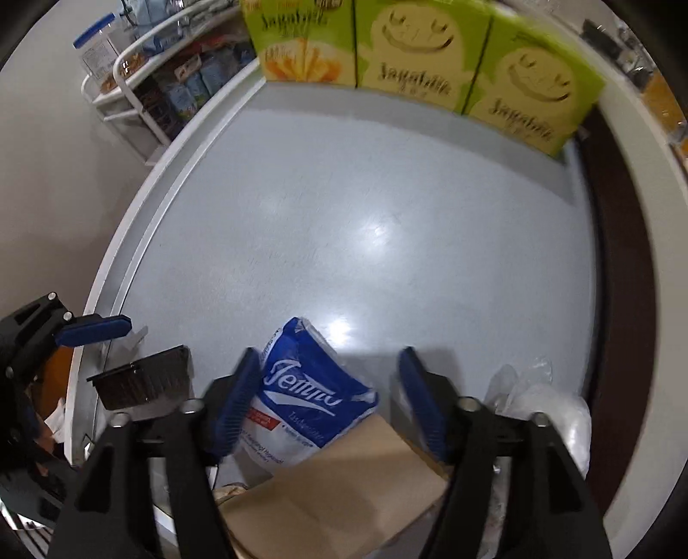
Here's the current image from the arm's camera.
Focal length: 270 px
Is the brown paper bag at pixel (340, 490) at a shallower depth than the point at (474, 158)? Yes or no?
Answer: Yes.
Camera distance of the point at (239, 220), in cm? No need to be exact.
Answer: About 17 centimeters.
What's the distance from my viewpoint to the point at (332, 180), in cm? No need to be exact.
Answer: About 17 centimeters.
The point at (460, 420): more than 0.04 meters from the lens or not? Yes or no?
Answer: Yes.
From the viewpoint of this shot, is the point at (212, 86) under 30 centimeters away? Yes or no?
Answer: No.
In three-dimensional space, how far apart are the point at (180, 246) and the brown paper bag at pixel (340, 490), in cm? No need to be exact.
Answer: About 18 centimeters.
